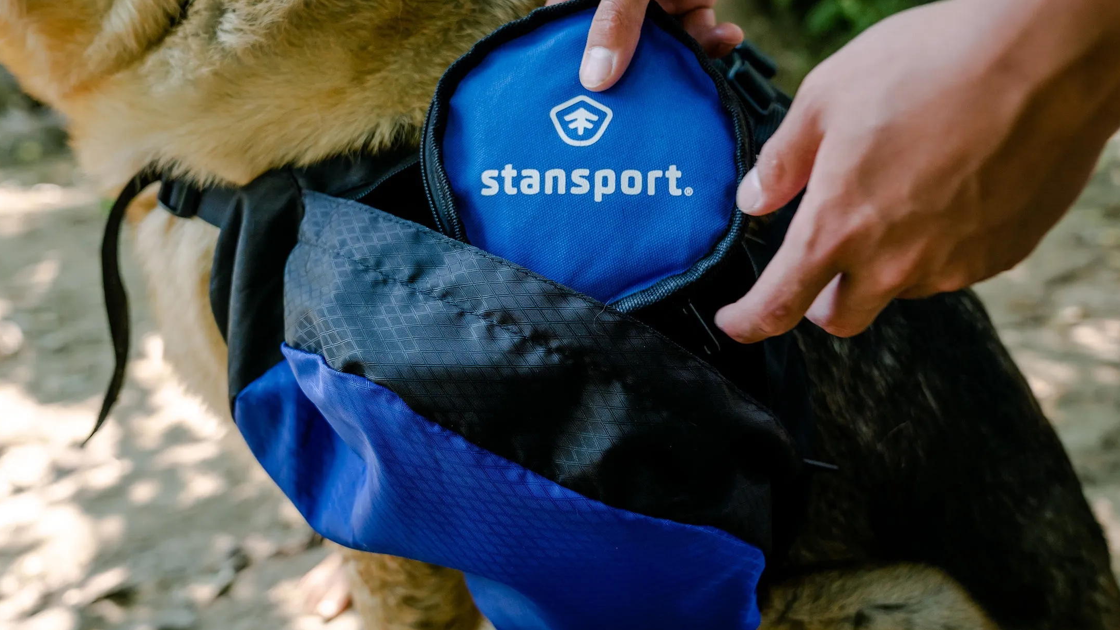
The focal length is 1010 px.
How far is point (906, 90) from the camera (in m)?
0.341
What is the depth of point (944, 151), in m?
0.341
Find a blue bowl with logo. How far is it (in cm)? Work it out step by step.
Location: (590, 157)
Edges: (438, 98), (739, 216)
Span in pixels = sqrt((739 - 438)^2 + (216 - 98)^2) = 323 px
Physical span: about 14.4 cm
Depth = focal length * physical span / span in pixels = 1010 * 14.4 / 323 = 45.0 cm
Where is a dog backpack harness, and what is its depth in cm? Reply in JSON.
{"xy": [528, 349], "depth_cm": 42.6}
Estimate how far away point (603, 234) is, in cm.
44.1
